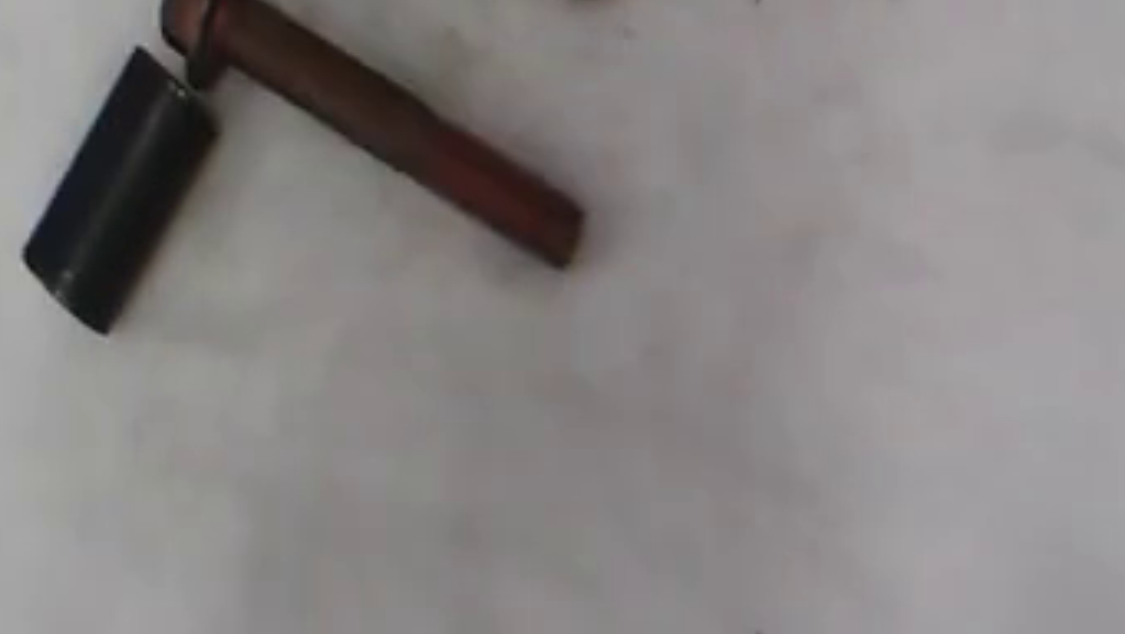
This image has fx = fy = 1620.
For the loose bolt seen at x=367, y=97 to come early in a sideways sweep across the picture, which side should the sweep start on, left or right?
Left
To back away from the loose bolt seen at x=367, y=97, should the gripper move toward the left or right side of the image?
Right
